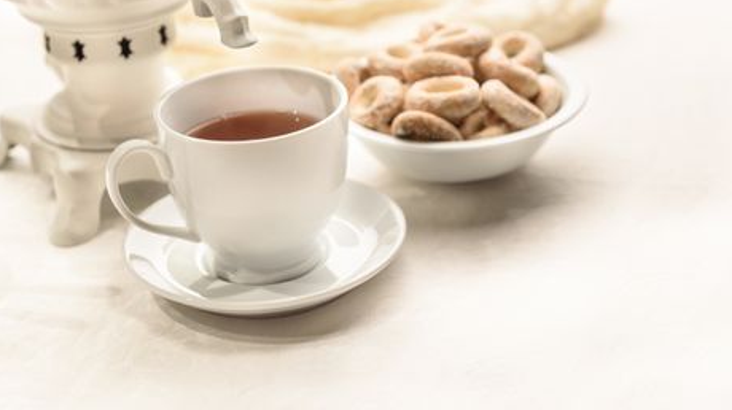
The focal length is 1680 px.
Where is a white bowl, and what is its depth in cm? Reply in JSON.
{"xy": [475, 150], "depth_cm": 98.4}
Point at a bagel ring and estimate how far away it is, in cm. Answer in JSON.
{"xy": [444, 97], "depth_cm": 99.2}
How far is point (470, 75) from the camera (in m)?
1.027
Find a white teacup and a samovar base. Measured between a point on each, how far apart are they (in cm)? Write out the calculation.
White teacup: at (250, 175), depth ≈ 89.1 cm
Samovar base: at (61, 174), depth ≈ 103.0 cm
Gap across the image ≈ 12.3 cm
Depth gap = 103.0 − 89.1 = 13.9 cm
Straight-line distance = √(gap across the image² + depth gap²) = √(12.3² + 13.9²) = 18.6 cm
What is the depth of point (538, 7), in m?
1.232
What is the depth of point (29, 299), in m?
0.948
